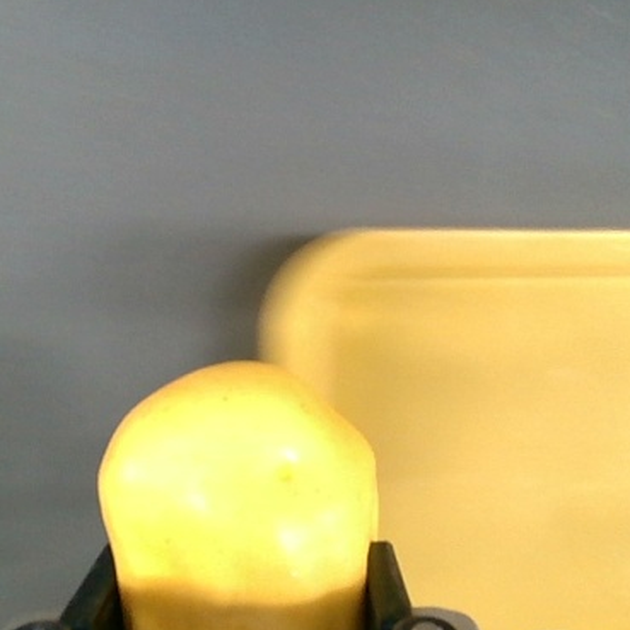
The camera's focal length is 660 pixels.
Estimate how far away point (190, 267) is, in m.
0.253
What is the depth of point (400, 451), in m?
0.292
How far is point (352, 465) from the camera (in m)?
0.147
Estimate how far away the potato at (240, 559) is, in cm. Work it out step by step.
True size: about 5.5 cm
Opposite edges: (115, 559), (367, 559)
Apparent size = 367 - 115 = 252 px
Distance from the camera = focal length * true size / apparent size = 660 * 5.5 / 252 = 14.4 cm
